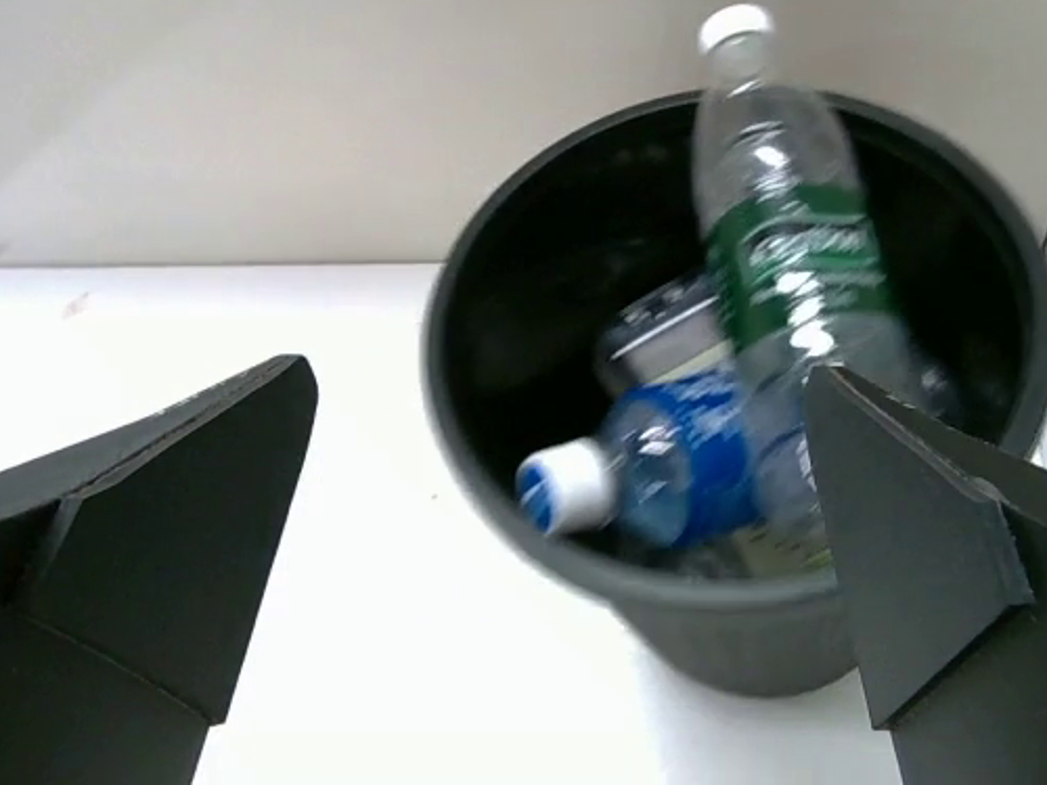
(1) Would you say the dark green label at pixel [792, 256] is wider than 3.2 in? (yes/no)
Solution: No.
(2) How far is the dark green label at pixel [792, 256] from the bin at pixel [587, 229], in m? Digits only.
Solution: 0.148
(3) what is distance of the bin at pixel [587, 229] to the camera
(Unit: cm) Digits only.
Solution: 42.3
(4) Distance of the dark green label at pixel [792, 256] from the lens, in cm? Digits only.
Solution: 29.8
